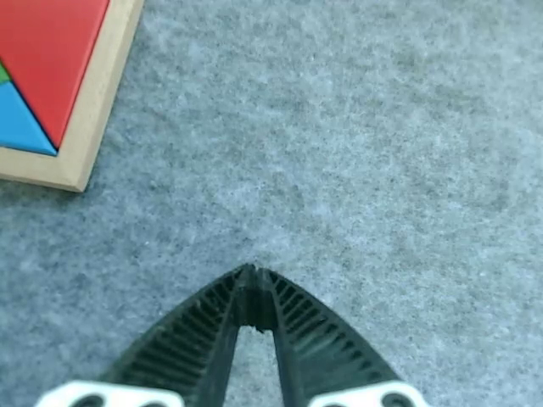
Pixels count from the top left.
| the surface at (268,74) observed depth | 16.5cm |
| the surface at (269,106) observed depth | 16.2cm |
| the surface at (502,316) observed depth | 15.2cm |
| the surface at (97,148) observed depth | 14.7cm |
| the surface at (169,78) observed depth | 15.9cm |
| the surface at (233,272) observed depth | 11.9cm |
